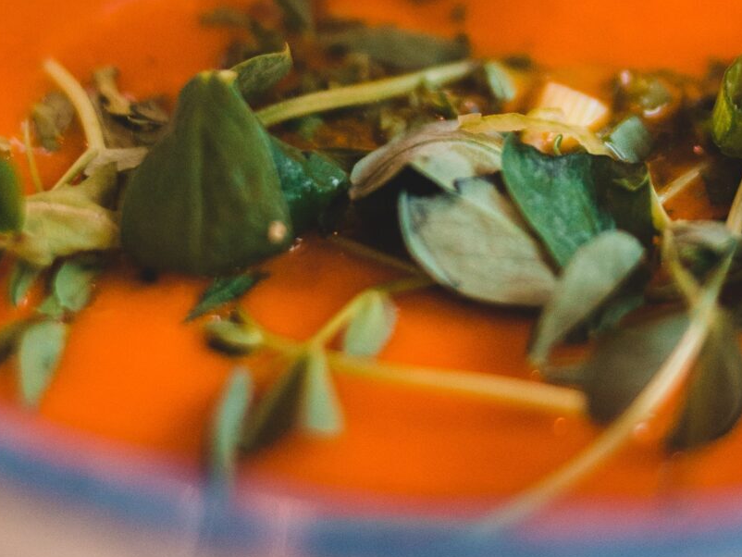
| the spot at pixel <84, 106> behind the green stem @ <446, 379> (depth) | 33 millimeters. |
| the green leaf @ <207, 189> z-depth | 180 millimeters. |
| the spot at pixel <372, 3> distance from lens | 220 millimeters. |
| farther from lens, the spot at pixel <21, 495> or the spot at pixel <153, 286> | The spot at pixel <153, 286>. |
